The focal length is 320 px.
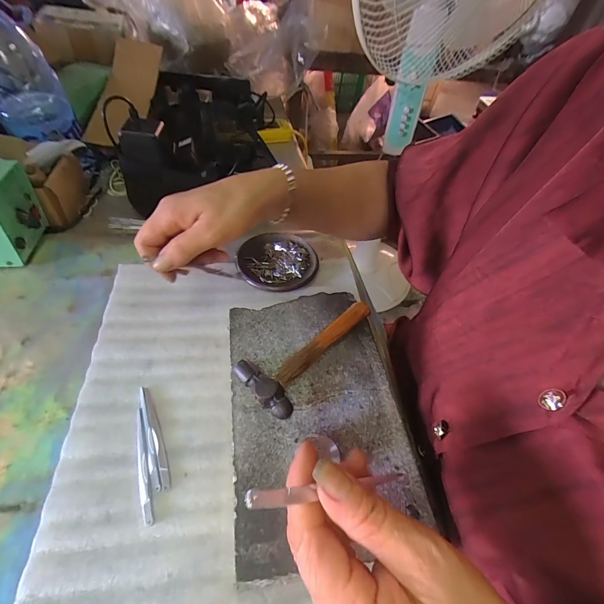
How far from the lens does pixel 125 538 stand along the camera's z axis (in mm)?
265

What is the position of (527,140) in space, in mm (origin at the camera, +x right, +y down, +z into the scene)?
(157, -112, 225)

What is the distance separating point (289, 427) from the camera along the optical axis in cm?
27.9

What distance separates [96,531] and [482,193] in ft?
1.37

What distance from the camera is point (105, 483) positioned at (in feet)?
0.94

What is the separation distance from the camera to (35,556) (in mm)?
252

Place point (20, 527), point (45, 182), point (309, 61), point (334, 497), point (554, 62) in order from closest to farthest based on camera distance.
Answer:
point (334, 497), point (554, 62), point (20, 527), point (45, 182), point (309, 61)

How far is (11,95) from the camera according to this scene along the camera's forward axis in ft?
1.55

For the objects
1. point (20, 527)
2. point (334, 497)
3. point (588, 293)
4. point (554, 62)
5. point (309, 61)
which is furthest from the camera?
point (309, 61)

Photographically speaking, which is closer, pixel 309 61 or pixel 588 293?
pixel 588 293

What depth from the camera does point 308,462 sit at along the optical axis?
165mm

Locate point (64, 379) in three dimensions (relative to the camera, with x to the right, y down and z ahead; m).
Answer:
(-0.253, 0.083, 0.344)

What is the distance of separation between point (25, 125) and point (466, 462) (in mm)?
714

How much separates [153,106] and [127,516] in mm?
674

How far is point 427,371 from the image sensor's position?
0.28 m

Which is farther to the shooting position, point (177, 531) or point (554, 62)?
point (177, 531)

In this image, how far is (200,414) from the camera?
332 millimetres

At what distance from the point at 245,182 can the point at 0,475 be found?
34.0 cm

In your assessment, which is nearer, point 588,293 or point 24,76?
point 588,293

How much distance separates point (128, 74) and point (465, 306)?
90.8 cm

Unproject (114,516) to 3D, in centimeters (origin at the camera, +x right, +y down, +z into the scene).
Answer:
(-15.8, 18.1, 27.3)

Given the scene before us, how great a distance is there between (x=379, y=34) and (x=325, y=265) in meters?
0.39

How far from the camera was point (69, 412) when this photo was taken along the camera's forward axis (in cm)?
32.5
